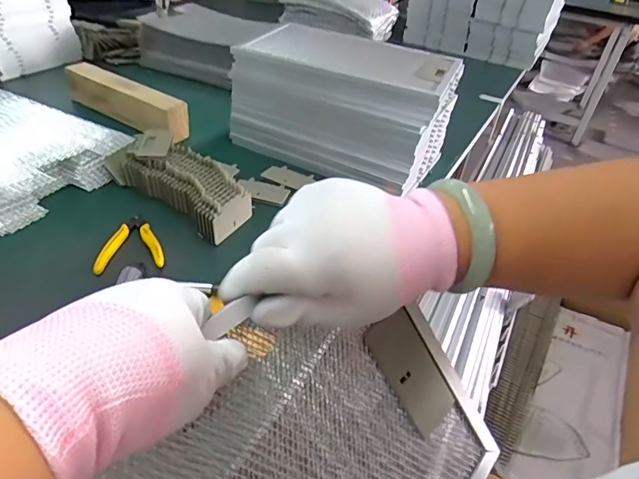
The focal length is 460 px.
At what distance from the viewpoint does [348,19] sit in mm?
1389

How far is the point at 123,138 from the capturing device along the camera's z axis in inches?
27.44

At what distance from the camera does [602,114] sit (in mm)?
2489

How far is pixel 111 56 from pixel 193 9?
263mm

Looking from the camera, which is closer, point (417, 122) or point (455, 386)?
point (455, 386)

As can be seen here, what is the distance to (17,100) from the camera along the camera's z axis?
0.76 metres

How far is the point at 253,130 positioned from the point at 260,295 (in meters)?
0.60

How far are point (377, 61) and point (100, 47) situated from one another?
2.249 ft

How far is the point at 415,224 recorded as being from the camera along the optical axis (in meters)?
0.27

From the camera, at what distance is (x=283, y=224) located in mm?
266

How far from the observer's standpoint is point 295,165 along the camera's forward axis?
803mm

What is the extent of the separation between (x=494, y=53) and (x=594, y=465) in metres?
1.13

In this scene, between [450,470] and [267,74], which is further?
[267,74]

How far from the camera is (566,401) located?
861 mm

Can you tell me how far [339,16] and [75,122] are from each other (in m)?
0.96

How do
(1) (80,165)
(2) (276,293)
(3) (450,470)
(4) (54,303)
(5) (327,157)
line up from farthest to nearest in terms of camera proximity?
1. (5) (327,157)
2. (1) (80,165)
3. (4) (54,303)
4. (3) (450,470)
5. (2) (276,293)

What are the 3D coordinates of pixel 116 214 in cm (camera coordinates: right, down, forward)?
(-27.9, -3.5, 63.5)

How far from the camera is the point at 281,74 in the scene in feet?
2.38

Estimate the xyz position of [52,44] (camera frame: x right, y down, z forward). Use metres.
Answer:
(-0.583, -0.427, 1.011)

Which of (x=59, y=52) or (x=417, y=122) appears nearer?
(x=417, y=122)

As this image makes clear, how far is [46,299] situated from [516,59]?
4.633 feet

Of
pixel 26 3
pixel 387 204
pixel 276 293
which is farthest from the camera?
pixel 26 3

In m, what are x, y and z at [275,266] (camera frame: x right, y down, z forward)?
(-0.024, 0.014, 0.249)
